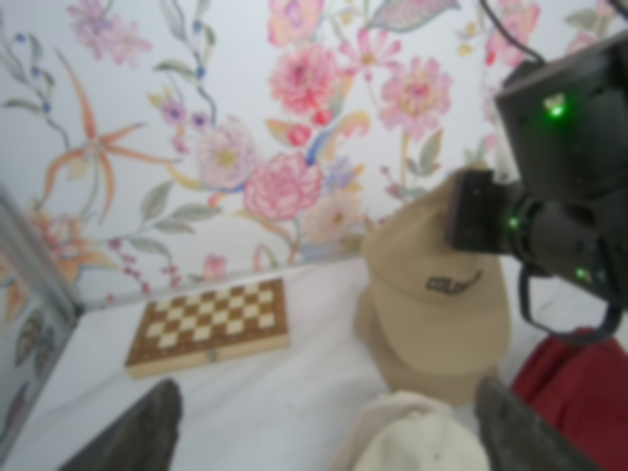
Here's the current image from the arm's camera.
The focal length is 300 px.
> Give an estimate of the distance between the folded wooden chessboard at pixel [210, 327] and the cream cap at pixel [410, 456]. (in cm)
~34.4 cm.
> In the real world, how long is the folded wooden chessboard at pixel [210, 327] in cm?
~23.7 cm.
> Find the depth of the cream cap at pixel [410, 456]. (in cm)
~25.4 cm.
